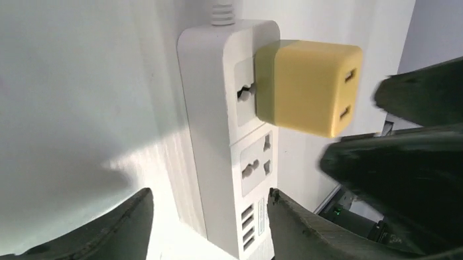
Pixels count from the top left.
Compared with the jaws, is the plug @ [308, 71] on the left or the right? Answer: Right
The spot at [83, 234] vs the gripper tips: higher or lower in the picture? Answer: Lower
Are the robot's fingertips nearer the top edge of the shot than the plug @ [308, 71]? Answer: No
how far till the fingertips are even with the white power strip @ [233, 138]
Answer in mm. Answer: Approx. 24 millimetres
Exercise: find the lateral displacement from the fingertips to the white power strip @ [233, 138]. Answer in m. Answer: Right: 0.013 metres
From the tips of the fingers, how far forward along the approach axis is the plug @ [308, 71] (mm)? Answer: Approx. 30 millimetres
